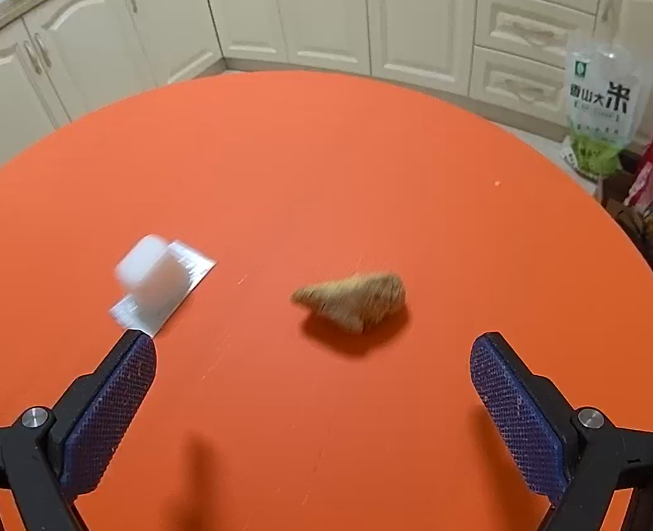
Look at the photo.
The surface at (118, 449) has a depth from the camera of 128 mm.
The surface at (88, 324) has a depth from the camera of 161 mm.
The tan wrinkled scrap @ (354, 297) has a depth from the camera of 140 mm.
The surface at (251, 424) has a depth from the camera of 133 mm.
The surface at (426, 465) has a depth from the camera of 120 mm.
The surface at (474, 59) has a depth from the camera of 1163 mm.
